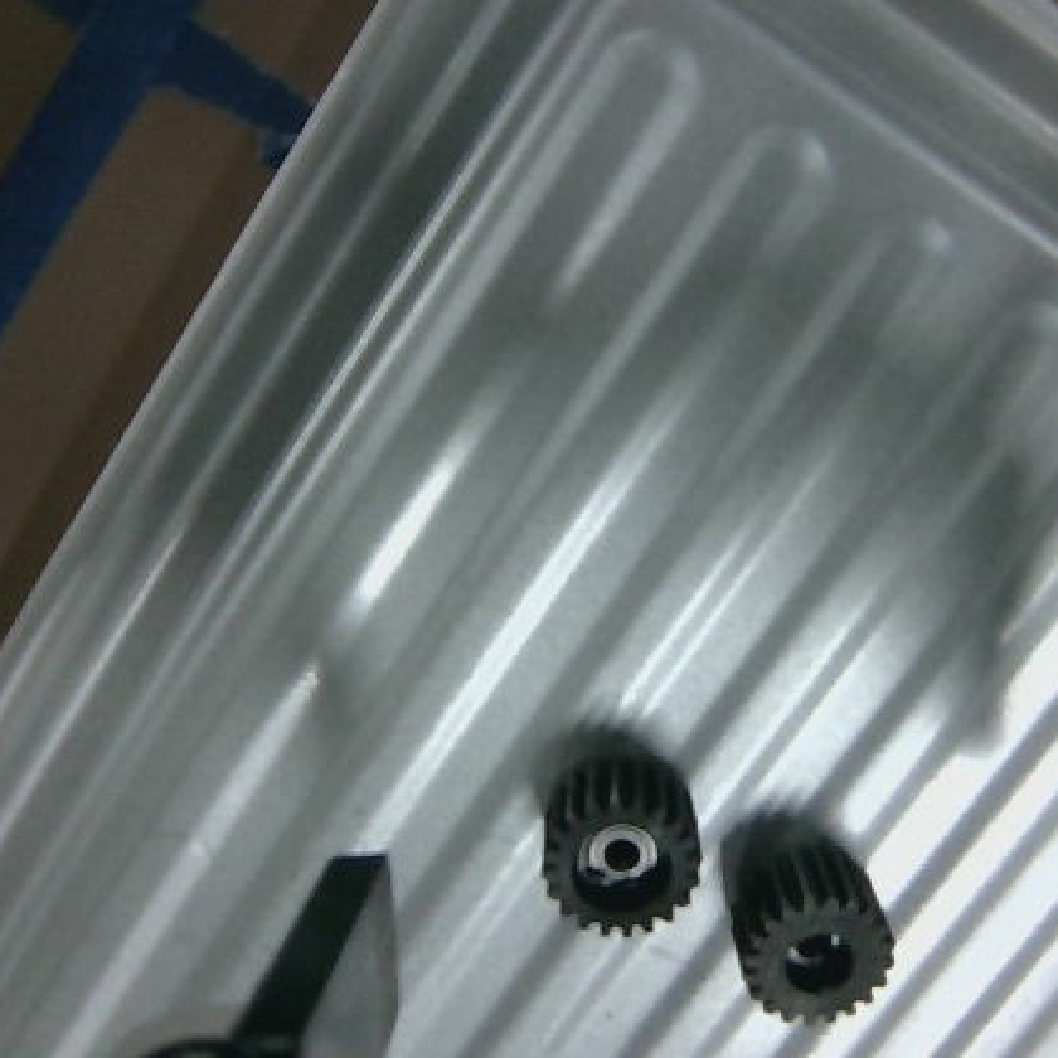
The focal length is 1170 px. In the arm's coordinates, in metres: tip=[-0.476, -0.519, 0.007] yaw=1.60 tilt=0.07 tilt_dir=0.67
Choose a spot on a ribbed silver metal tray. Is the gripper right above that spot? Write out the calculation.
Ribbed silver metal tray: at (598, 154)
Where the gripper would land: (733, 840)
Offset right in the picture ≈ -0.016 m
Offset up in the picture ≈ 0.097 m
Picture right, in the arm's axes = (cos(yaw), sin(yaw)) = (cos(1.60), sin(1.60)) = (-0.029, 1.000)
Picture up, in the arm's axes = (-sin(yaw), cos(yaw)) = (-1.000, -0.029)
Move = offset right × picture right + offset up × picture up = -0.016 × (-0.029, 1.000) + 0.097 × (-1.000, -0.029) = (-0.097, -0.019) m
Goal = tip + move = (-0.476, -0.519) + (-0.097, -0.019) = (-0.573, -0.538) m
Distance to move = √((-0.097)² + (-0.019)²) = 0.099 m
Lined up (within 0.02 m)? 0.099 ≥ 0.02, so no
